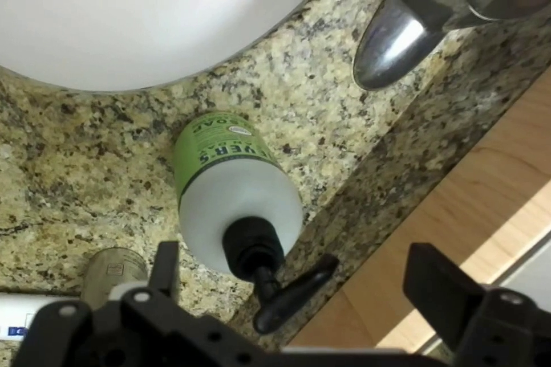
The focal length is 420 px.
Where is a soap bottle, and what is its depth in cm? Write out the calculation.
Pixel: (238, 200)
Opposite edges: (192, 253), (293, 184)
Apparent size = √((293 − 192)² + (253 − 184)²) = 122 px
Real size ≈ 6.3 cm
Depth = focal length × real size ÷ apparent size = 420 × 6.3 ÷ 122 = 21.7 cm
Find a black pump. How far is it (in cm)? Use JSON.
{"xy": [251, 244], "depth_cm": 18.8}
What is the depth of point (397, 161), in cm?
30.4
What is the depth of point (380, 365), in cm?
9.2
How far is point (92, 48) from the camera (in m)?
0.279
